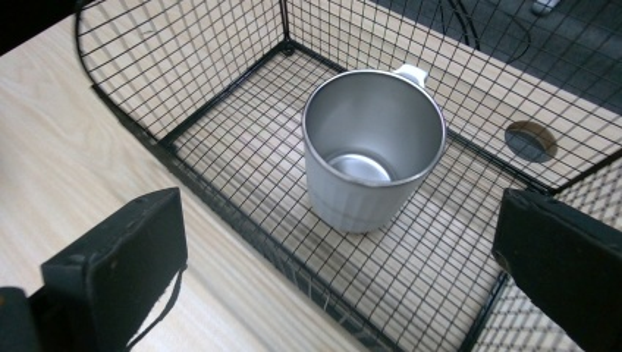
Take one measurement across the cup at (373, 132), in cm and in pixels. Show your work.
Actual span ≈ 11.4 cm
Edges: (366, 69), (384, 224)
Span in pixels = √((384 − 366)² + (224 − 69)²) = 156 px
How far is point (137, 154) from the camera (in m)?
0.320
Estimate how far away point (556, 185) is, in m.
0.286
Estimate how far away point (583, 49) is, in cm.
122.7
